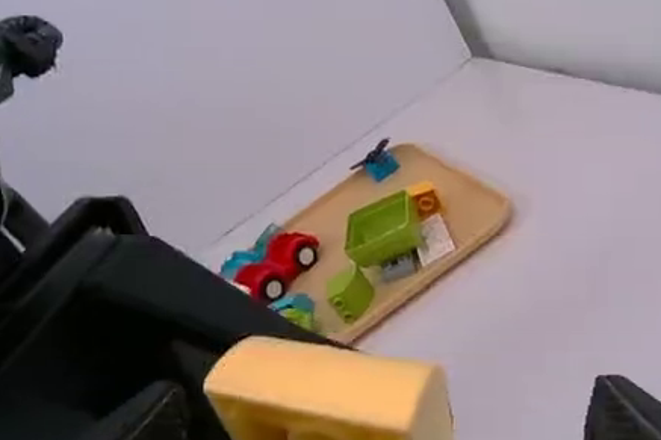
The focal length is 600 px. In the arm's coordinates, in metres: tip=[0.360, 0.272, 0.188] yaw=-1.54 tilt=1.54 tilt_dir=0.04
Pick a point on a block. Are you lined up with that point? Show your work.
Block: at (332, 386)
Going straight down, the gripper lands at: (390, 412)
Error right in the image ≈ -0.003 m
Error up in the image ≈ -0.004 m
Image right, in the arm's axes = (cos(yaw), sin(yaw)) = (cos(-1.54), sin(-1.54)) = (0.031, -1.000)
Image up, in the arm's axes = (-sin(yaw), cos(yaw)) = (1.000, 0.031)
Move = error right * image right + error up * image up = -0.003 * (0.031, -1.000) + (-0.004) * (1.000, 0.031) = (-0.004, 0.003) m
New position = tip + move = (0.360, 0.272) + (-0.004, 0.003) = (0.356, 0.275) m
Distance to move = sqrt((-0.004)^2 + 0.003^2) = 0.005 m
Lined up (within 0.02 m)? 0.005 < 0.02, so yes
